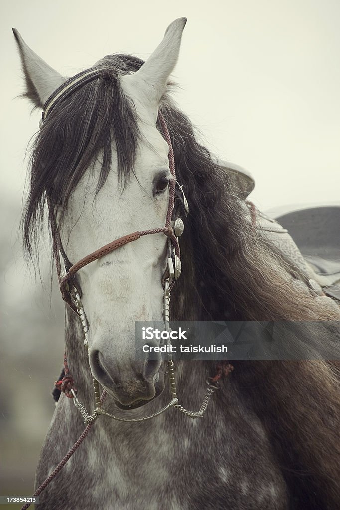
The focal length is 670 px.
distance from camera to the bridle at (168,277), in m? 1.083 m
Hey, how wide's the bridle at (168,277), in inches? 7.9 in
